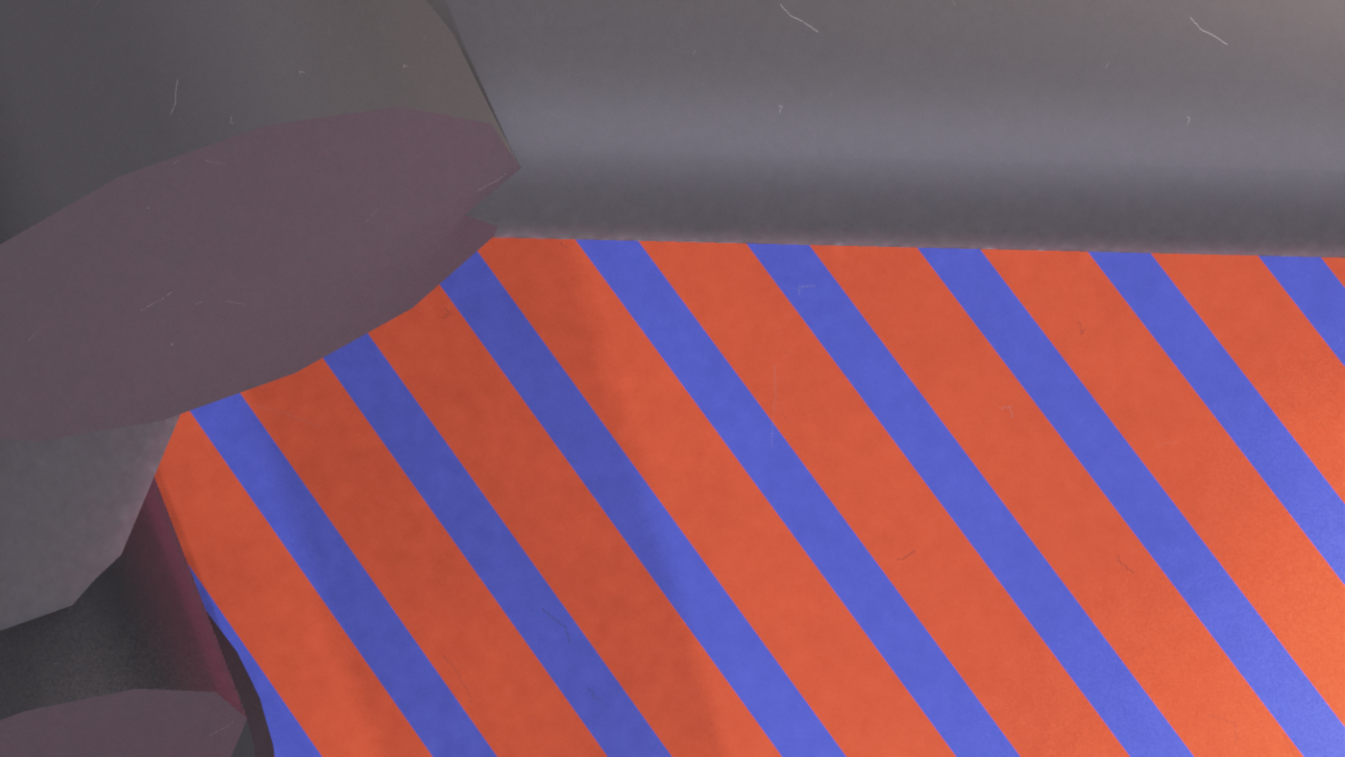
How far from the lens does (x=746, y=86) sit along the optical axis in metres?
0.812

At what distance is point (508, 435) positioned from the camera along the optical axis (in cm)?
121.8

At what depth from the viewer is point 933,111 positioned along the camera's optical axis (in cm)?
82.0

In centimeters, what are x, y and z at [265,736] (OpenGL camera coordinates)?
(-8.5, -7.5, -115.7)

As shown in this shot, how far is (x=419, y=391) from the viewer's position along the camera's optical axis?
4.006 ft

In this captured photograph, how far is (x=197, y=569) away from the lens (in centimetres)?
120.4

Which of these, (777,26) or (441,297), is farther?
(441,297)

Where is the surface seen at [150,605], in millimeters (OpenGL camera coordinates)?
(-92, -40, -976)

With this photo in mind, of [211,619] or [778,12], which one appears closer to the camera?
[778,12]

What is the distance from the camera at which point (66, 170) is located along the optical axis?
76.6cm

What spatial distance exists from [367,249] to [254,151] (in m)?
0.051

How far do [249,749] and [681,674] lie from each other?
0.102 metres

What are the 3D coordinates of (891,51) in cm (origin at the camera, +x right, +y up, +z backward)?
(3.2, 4.8, -81.4)

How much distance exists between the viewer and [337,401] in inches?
48.01

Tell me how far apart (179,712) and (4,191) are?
22.8 centimetres

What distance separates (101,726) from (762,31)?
0.227 metres

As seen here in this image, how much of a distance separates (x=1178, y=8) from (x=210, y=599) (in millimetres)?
430

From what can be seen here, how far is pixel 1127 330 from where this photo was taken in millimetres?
1231

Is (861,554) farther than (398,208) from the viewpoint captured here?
Yes

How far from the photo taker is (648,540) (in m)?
1.210
